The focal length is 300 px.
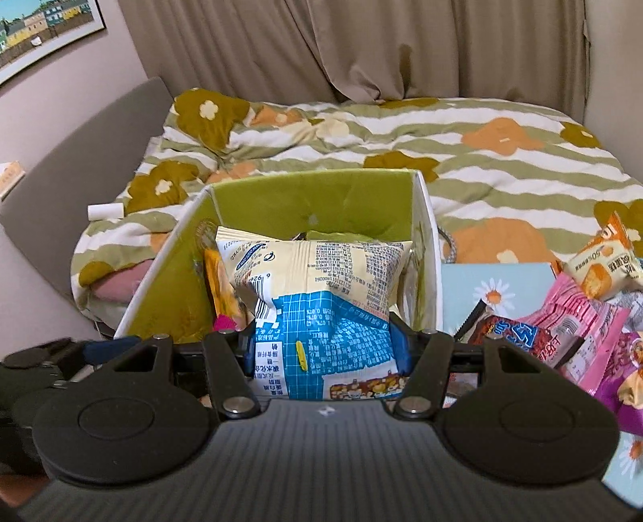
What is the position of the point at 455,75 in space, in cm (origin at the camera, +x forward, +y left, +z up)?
(107.4, -57.9, 77.0)

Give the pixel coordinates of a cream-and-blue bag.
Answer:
[322, 289]

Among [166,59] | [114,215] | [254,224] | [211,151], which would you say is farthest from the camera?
[166,59]

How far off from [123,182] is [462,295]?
1288 millimetres

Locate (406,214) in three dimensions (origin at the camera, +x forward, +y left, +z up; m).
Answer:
(0.316, -0.090, 0.038)

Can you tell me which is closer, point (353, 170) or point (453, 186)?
point (353, 170)

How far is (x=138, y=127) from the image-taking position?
1111mm

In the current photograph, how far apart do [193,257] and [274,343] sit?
0.249 m

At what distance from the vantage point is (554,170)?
0.668 m

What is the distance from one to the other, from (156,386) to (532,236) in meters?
0.721

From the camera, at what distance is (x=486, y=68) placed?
3.310ft

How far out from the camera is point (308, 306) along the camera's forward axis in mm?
106

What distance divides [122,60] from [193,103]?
669mm

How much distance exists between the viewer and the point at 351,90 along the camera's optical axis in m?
1.112

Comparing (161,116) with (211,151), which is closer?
(211,151)

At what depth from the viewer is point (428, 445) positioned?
0.143 ft

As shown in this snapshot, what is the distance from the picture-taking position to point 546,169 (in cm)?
67.6

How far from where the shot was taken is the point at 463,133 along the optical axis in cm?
86.9
